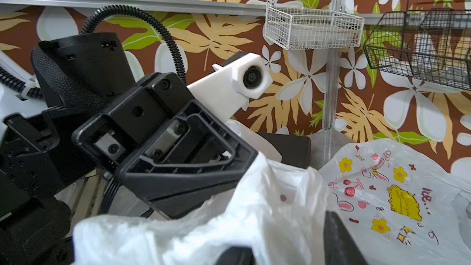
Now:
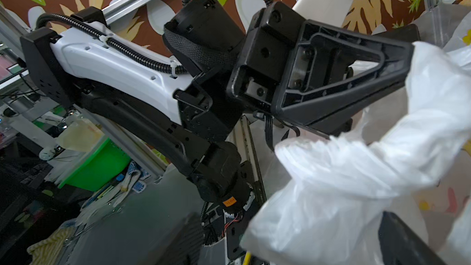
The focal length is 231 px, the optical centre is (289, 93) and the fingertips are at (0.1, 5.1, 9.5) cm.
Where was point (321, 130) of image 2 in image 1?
[163, 210]
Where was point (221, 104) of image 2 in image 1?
[69, 149]
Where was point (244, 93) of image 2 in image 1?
[93, 144]
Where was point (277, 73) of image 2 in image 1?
[142, 136]
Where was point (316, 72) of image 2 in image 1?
[181, 148]
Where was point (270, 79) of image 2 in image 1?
[131, 139]
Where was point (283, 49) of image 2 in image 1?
[160, 116]
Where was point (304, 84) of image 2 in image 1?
[163, 155]
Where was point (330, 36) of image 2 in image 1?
[206, 121]
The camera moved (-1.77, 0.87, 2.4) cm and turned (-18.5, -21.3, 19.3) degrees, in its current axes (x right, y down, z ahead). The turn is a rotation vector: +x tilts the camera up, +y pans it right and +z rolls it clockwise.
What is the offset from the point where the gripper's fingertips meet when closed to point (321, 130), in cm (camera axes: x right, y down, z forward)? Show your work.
Match in image 1: (163, 210)
Lens distortion: small, but non-square pixels can throw off triangulation
Depth by eye ≈ 15.7 cm
Right of the camera ≈ 2.2 cm
Down from the camera ≈ 2.3 cm
From the fingertips = (right, down, depth) - fingertips = (2.2, 2.3, 15.7) - (0.1, 5.1, 9.5) = (2.1, -2.8, 6.2) cm
Would the fingertips close on that exact spot? no
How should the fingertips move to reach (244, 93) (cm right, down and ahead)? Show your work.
Match in image 1: (93, 144)
Lens distortion: small, but non-square pixels can throw off triangulation
Depth by eye ≈ 15.9 cm
Right of the camera = (x - centre x) * depth / focal length = (244 - 289) * 15.9 / 231 = -3.1 cm
Down from the camera = (y - centre y) * depth / focal length = (93 - 93) * 15.9 / 231 = 0.0 cm
From the fingertips = (right, down, depth) - fingertips = (-3.1, 0.0, 15.9) - (0.1, 5.1, 9.5) = (-3.2, -5.1, 6.4) cm
Would the fingertips close on that exact spot? no
